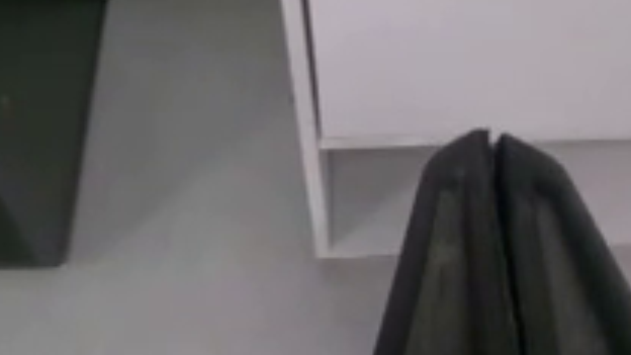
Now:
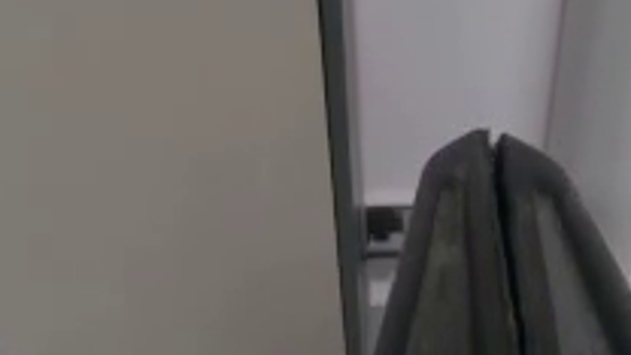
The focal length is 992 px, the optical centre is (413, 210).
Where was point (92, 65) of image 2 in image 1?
out of view
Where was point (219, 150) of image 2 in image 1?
out of view
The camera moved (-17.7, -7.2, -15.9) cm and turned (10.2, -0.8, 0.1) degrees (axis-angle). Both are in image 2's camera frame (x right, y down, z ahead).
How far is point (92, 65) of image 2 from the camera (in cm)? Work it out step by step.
Match in image 1: out of view, so can't triangulate
Depth ≈ 44.5 cm
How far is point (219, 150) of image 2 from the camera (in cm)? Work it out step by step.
Match in image 1: out of view, so can't triangulate
Depth ≈ 48.6 cm
